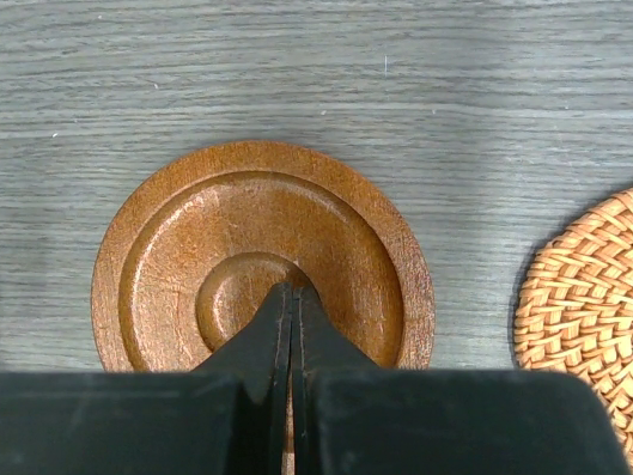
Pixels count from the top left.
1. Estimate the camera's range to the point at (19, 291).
roughly 16.3cm
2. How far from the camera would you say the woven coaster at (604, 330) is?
roughly 14.4cm
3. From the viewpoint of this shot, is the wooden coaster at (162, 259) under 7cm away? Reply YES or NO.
NO
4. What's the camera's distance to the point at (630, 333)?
roughly 14.3cm
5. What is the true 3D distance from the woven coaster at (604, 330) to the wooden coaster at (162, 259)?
roughly 13.8cm
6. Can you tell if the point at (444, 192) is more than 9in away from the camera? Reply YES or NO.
NO
